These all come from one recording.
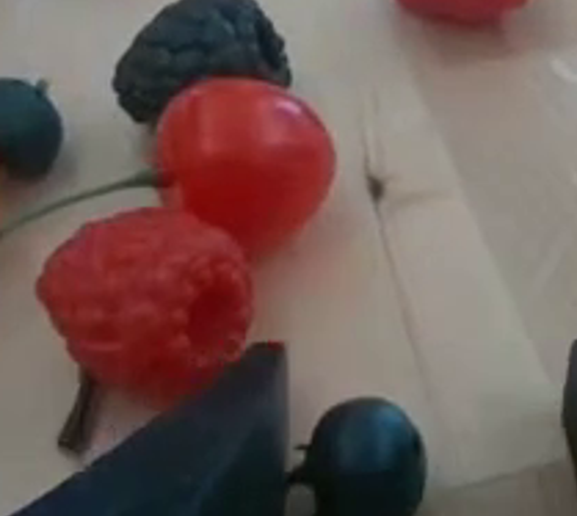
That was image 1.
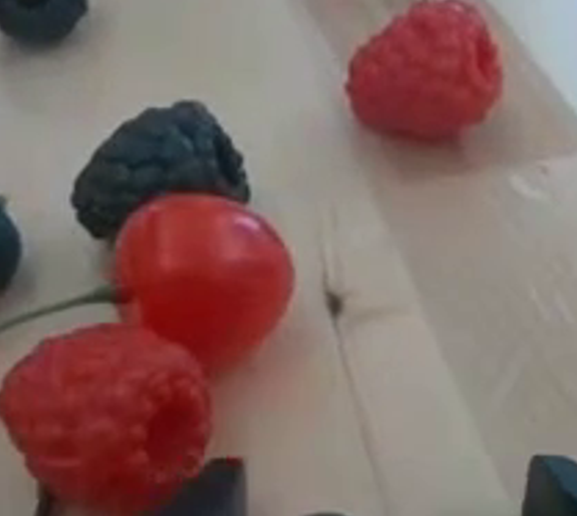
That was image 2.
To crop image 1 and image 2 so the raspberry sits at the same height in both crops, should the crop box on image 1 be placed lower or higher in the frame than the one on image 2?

higher

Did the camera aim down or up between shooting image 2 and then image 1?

down

